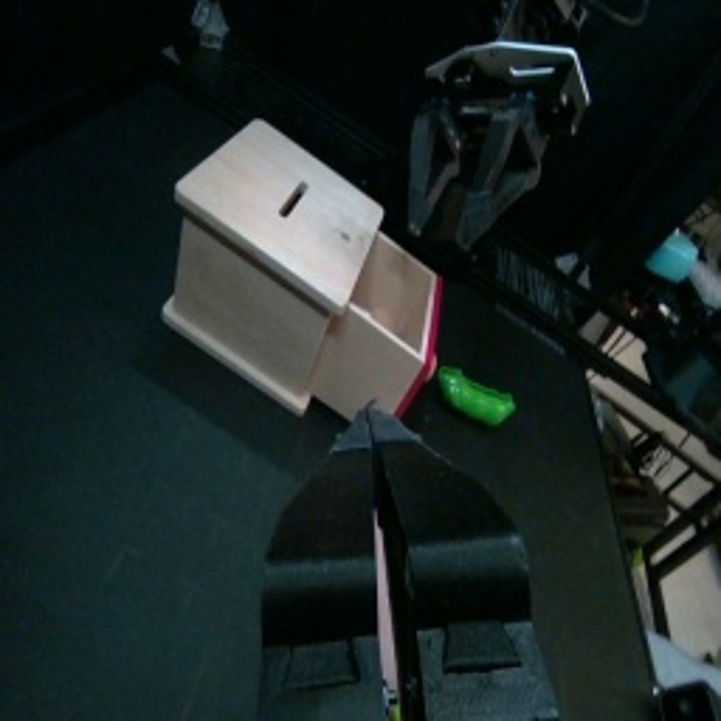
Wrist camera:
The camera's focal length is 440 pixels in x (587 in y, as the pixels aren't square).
<question>What's the distance between point 530,432 and the drawer @ 271,254?</question>
<answer>36.5cm</answer>
